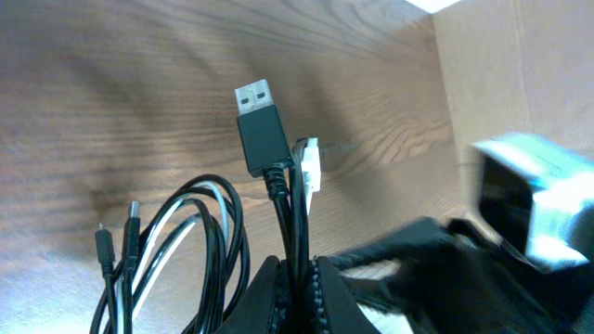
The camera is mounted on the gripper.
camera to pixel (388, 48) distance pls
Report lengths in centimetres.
About 60.2 centimetres.
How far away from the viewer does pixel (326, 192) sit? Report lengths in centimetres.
About 42.3 centimetres.
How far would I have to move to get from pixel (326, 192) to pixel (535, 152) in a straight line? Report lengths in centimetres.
About 31.4 centimetres.
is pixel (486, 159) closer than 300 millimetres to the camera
Yes.
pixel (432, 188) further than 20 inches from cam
Yes.
